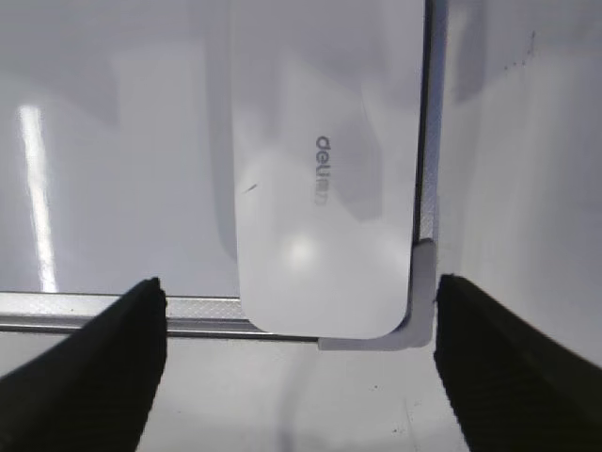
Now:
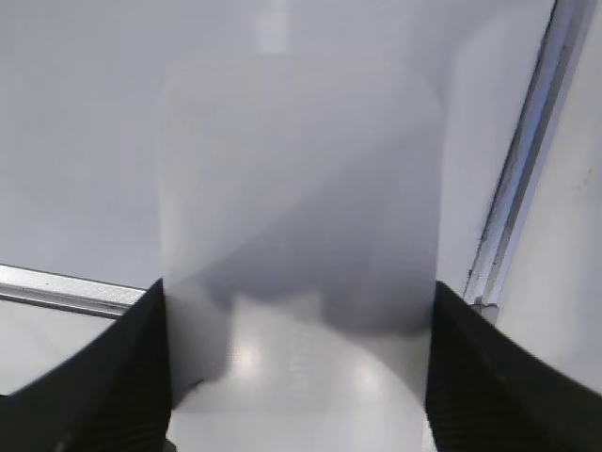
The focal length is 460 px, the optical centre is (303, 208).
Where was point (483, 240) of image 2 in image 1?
[420, 166]
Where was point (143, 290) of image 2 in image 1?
[32, 294]
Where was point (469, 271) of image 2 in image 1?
[412, 210]
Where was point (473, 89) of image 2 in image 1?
out of view
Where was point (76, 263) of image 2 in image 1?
out of view
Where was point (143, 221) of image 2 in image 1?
[11, 215]
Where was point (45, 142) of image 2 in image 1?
out of view
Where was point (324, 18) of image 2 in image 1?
out of view
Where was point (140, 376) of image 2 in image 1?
on the gripper
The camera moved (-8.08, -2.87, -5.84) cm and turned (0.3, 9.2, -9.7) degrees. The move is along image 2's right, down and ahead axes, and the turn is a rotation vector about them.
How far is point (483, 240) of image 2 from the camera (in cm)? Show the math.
In image 1: (420, 166)
Lens distortion: small
Without the rotation = (420, 166) rotated by (-0.3, -9.2, 9.7) degrees = (349, 183)
Disparity in x = 349 - 483 = -134 px
Pixels from centre = 349 - 303 = 46 px
Depth = (focal length * move right - pixels from centre * move ahead) / disparity = (460 * (-8.08) - 46 * (-5.84)) / (-134) = (-3716.8 - (-268.64)) / (-134) = -3448.16 / (-134) = 25.7 cm
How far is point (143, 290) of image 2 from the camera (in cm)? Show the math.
In image 1: (32, 294)
Lens distortion: small
Without the rotation = (32, 294) rotated by (-0.3, -9.2, 9.7) degrees = (-92, 248)
Disparity in x = -92 - 143 = -235 px
Pixels from centre = -92 - 303 = -395 px
Depth = (focal length * move right - pixels from centre * move ahead) / disparity = (460 * (-8.08) - (-395) * (-5.84)) / (-235) = (-3716.8 - 2306.8) / (-235) = -6023.6 / (-235) = 25.6 cm
